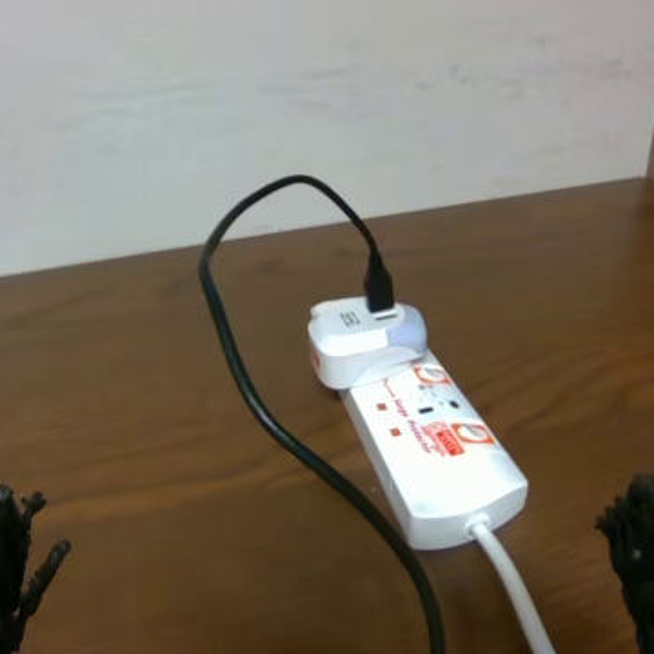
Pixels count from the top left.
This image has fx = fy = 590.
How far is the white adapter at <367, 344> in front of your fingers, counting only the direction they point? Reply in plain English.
The forward offset of the white adapter at <367, 344> from the gripper's fingertips along the gripper's pointing direction is 234 mm.
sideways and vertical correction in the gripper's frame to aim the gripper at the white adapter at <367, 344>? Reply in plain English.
To center the white adapter at <367, 344> on the tool axis, the gripper moves 33 mm to the right and 81 mm down.
